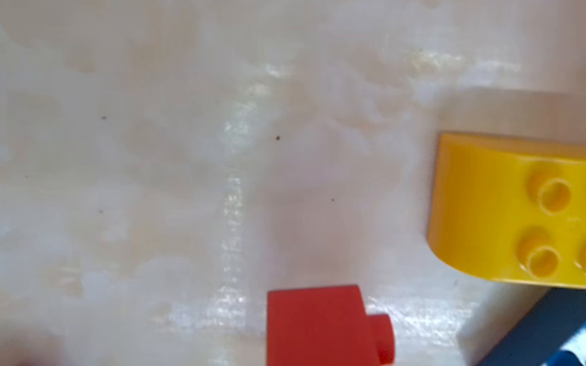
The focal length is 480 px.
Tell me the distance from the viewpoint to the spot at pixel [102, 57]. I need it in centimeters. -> approximately 13.4 cm
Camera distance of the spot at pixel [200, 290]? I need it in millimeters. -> approximately 151 mm
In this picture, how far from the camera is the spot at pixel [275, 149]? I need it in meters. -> approximately 0.136 m
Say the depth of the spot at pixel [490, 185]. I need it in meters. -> approximately 0.116 m
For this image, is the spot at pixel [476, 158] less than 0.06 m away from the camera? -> no
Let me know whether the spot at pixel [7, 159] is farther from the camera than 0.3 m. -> no
